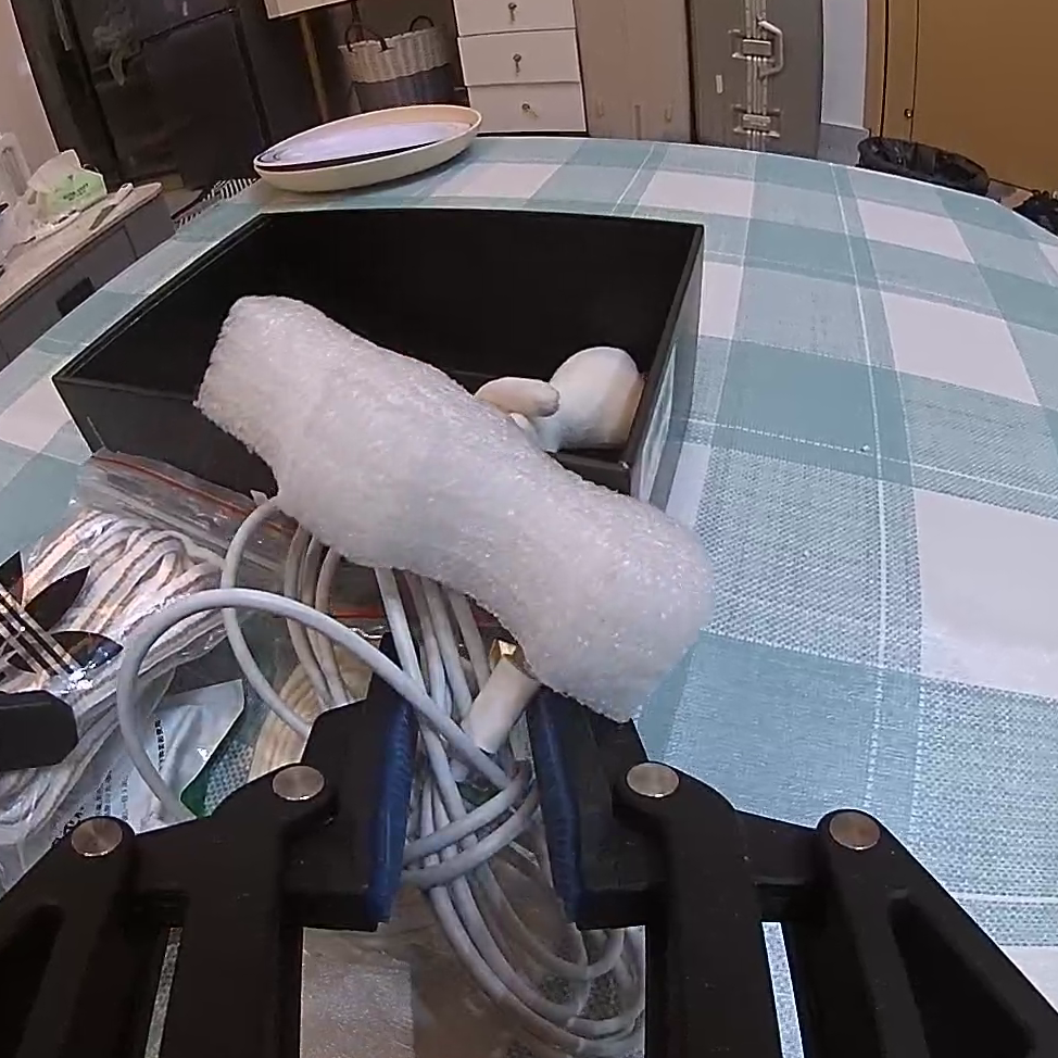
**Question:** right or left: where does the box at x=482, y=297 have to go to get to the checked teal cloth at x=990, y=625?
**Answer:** right

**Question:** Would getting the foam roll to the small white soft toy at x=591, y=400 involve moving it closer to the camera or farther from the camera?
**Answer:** farther

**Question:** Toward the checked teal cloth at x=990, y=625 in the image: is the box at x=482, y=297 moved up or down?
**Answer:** down

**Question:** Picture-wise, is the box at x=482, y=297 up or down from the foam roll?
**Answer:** up

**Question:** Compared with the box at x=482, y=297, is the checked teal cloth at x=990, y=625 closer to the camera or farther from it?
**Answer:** closer

